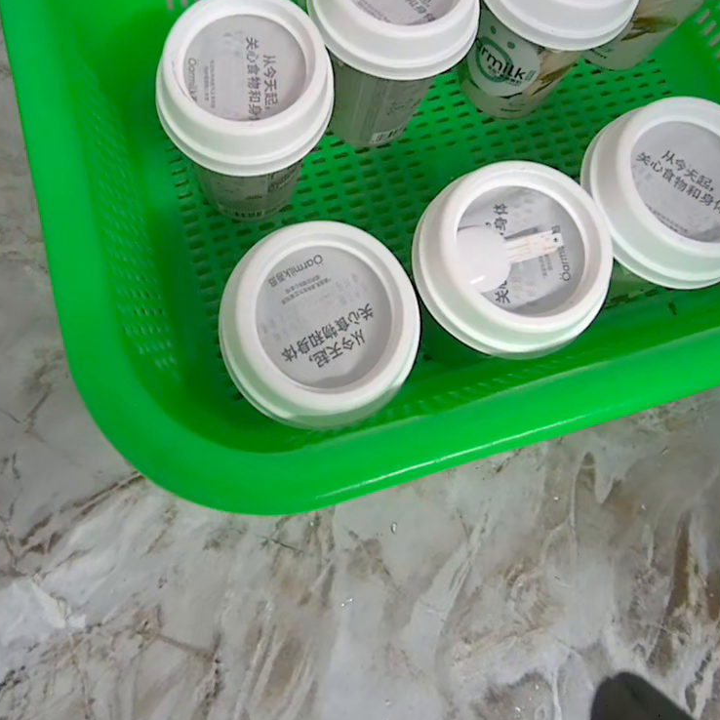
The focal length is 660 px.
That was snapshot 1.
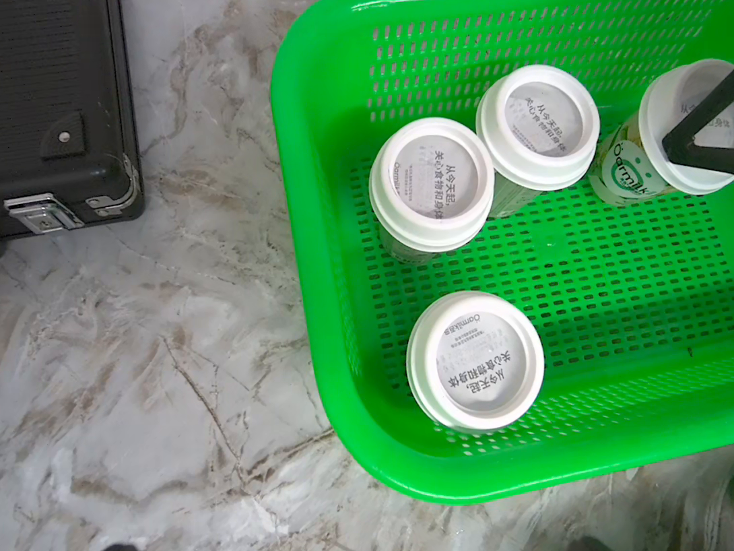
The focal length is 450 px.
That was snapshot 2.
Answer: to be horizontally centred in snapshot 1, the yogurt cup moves right.
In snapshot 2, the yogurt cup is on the right.
